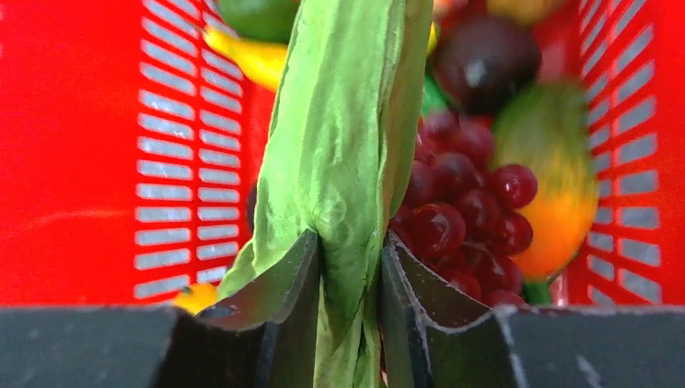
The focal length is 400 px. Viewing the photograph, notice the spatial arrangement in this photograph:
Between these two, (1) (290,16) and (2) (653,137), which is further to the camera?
(1) (290,16)

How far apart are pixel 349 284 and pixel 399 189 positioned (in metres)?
0.036

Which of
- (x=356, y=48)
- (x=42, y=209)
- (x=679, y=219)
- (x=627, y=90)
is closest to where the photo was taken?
(x=356, y=48)

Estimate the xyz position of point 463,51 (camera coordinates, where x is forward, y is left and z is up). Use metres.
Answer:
(0.235, -0.073, 0.086)

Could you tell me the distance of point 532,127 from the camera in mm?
220

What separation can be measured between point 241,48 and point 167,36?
0.173 feet

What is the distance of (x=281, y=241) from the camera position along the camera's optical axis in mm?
137

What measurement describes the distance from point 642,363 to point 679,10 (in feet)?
0.562

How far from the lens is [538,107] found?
22.4 centimetres

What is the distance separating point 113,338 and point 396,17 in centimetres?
10.3

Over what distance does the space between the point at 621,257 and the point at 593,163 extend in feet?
0.177

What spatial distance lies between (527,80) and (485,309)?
7.89 inches

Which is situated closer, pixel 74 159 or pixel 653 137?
pixel 653 137

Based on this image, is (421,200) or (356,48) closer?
(356,48)

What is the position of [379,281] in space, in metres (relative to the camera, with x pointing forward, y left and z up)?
(0.120, -0.011, -0.026)

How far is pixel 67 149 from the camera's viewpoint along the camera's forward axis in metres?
0.213

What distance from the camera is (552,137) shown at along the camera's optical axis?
8.50 inches

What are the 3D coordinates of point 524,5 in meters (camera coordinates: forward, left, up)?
(0.229, -0.107, 0.111)

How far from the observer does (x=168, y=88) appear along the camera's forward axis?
0.271 meters

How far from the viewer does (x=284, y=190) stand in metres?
0.129

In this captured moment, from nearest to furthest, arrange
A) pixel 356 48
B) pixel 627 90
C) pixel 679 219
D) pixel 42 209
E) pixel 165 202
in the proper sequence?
1. pixel 356 48
2. pixel 679 219
3. pixel 627 90
4. pixel 42 209
5. pixel 165 202

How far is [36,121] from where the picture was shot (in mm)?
200

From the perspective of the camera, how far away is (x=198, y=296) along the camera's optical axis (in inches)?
10.77
